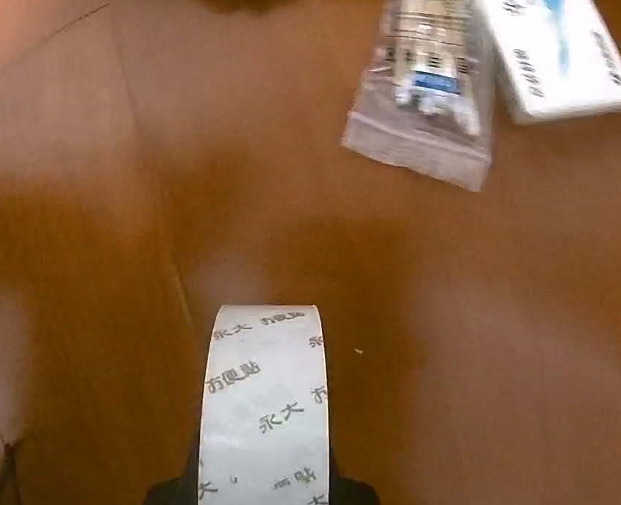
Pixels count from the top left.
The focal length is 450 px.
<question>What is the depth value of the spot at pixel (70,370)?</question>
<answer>About 16.5 centimeters</answer>
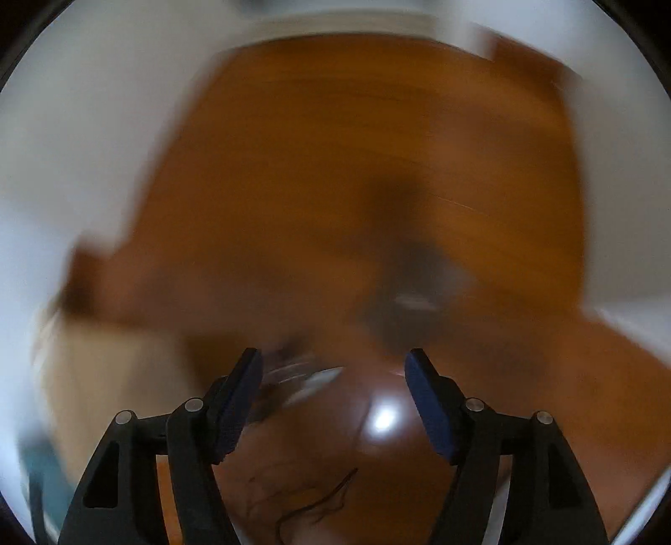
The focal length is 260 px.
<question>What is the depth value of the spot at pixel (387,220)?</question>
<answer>About 33.9 centimeters</answer>
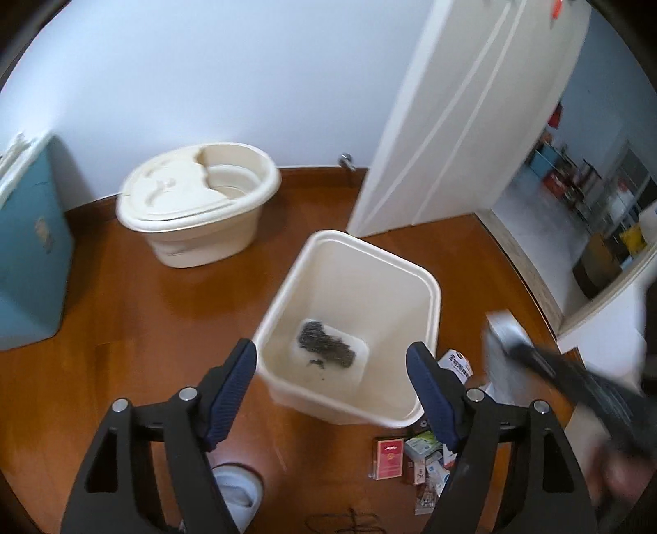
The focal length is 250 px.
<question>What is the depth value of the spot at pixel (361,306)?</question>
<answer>About 46.6 centimeters</answer>
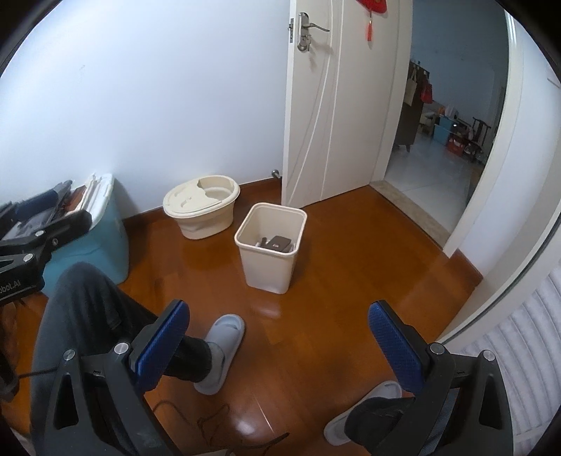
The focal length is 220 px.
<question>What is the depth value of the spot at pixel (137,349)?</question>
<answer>About 6.7 centimeters</answer>
